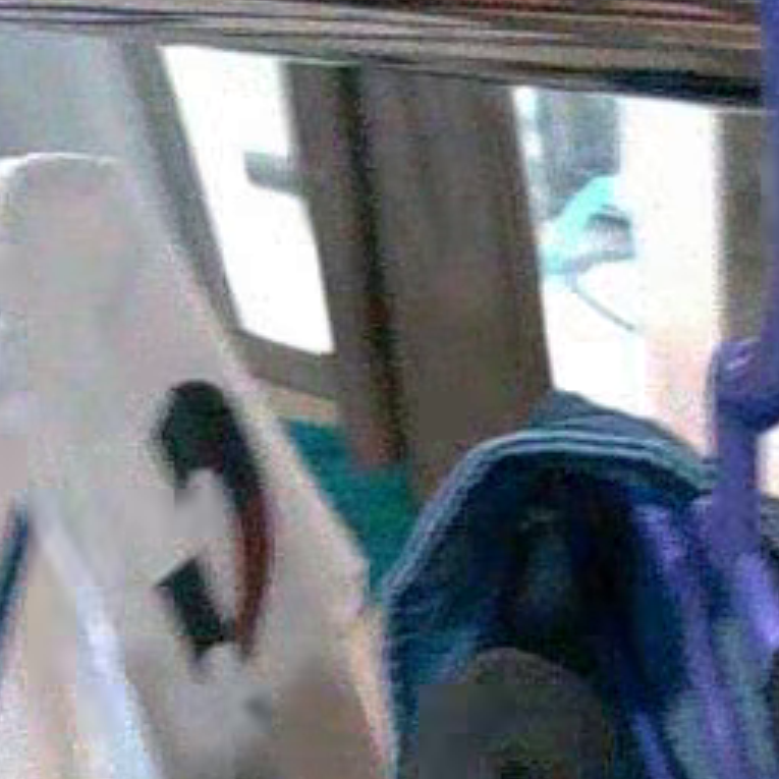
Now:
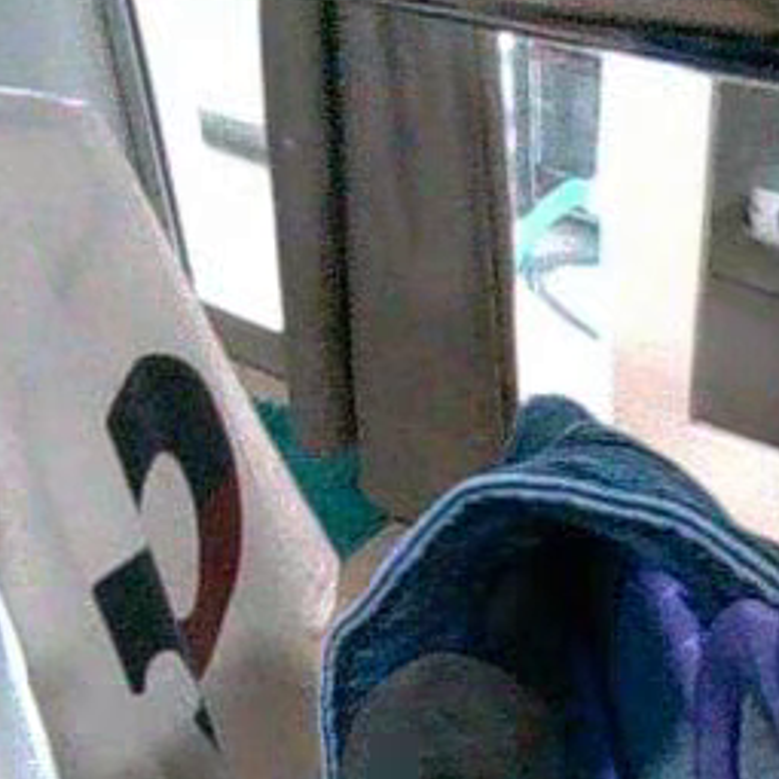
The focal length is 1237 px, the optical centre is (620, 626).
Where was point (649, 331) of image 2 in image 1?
[679, 319]
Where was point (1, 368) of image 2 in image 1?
[70, 399]
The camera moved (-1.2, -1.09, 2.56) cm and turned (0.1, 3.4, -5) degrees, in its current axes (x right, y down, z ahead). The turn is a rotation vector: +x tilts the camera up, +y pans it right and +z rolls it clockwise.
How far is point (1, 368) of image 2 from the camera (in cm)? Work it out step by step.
Match in image 1: (70, 399)
Lens distortion: small
Without the rotation = (70, 399) rotated by (-0.1, -3.4, 5) degrees = (3, 343)
Shift in y = 343 - 368 = -25 px
Pixels from centre = 343 - 626 = -283 px
Depth = (focal length × move down - pixels from centre × move ahead) / shift = (1237 × (-1.09) - (-283) × 2.56) / (-25) = (-1348.33 - (-724.48)) / (-25) = -623.85 / (-25) = 25.0 cm
